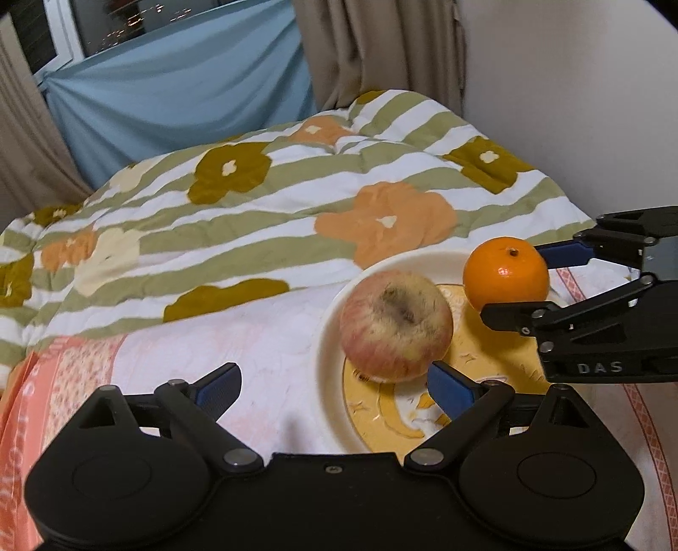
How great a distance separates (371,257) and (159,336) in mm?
385

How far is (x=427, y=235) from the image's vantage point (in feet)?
1.886

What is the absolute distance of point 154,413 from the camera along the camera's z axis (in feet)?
0.280

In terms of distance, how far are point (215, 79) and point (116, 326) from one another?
1.065 m

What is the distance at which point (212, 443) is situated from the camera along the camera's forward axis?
0.065 meters

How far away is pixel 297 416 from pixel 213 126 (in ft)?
4.423

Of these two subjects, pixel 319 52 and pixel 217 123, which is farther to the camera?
pixel 217 123

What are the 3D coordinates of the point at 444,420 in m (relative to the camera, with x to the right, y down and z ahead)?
(0.073, 0.083, 0.188)

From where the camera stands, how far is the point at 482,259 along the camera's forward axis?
0.187 meters

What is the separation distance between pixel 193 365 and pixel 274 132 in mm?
985

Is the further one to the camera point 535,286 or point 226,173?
point 226,173

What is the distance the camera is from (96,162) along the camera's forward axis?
107.8cm

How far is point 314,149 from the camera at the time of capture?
0.739 metres

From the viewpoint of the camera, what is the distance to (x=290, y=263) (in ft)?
1.859

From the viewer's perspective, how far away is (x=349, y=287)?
0.236m

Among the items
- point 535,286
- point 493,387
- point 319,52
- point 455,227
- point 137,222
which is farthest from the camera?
point 319,52

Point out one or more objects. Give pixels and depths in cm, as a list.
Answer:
- pink cloth (254, 339): 25.9 cm
- blotchy red-yellow apple (396, 326): 17.2 cm
- white plate (406, 258): 24.7 cm
- striped flowered quilt (296, 221): 64.0 cm

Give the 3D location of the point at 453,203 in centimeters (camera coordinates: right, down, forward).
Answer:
(24.8, -19.0, 60.4)
